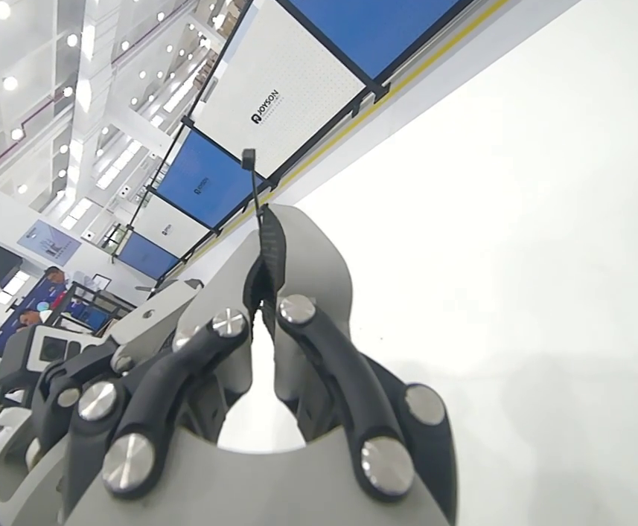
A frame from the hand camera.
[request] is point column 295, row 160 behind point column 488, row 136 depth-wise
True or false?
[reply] True.
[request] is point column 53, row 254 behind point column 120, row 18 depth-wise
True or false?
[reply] False.
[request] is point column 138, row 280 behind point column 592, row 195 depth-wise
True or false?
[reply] True.
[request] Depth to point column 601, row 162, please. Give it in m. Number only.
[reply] 0.23
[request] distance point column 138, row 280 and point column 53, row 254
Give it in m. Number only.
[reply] 1.34
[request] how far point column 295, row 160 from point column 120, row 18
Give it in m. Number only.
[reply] 6.26
